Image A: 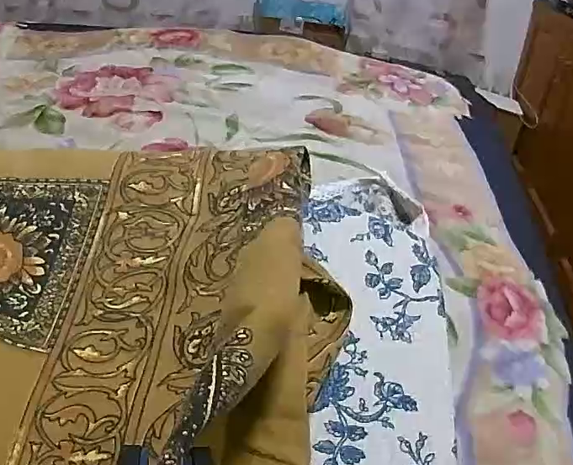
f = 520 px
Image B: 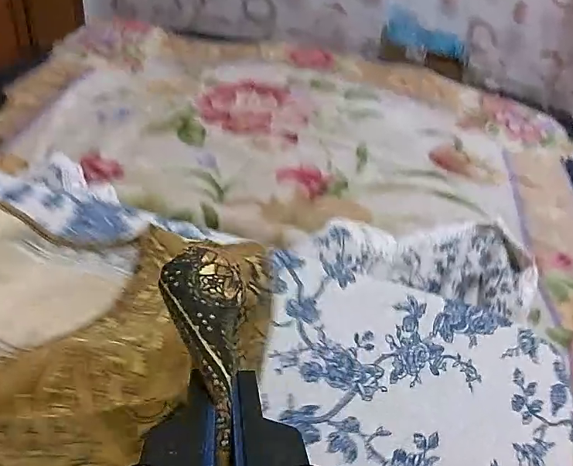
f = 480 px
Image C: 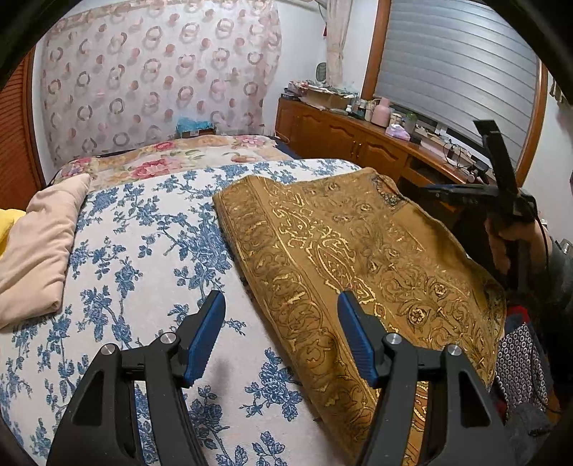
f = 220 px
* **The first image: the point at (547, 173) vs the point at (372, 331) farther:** the point at (547, 173)
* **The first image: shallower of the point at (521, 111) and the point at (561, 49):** the point at (561, 49)
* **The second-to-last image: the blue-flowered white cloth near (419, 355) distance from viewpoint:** 0.7 feet
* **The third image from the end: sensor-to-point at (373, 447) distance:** 0.9 feet
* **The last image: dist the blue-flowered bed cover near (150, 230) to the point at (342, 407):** 0.8 feet
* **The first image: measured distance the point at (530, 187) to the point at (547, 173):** 0.4 feet
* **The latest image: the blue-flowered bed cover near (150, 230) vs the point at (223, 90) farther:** the point at (223, 90)
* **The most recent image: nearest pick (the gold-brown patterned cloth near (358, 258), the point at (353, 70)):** the gold-brown patterned cloth near (358, 258)
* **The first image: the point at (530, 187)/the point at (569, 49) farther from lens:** the point at (530, 187)
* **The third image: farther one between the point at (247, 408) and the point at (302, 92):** the point at (302, 92)
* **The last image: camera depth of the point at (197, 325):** 0.3 feet
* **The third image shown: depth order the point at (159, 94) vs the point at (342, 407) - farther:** the point at (159, 94)
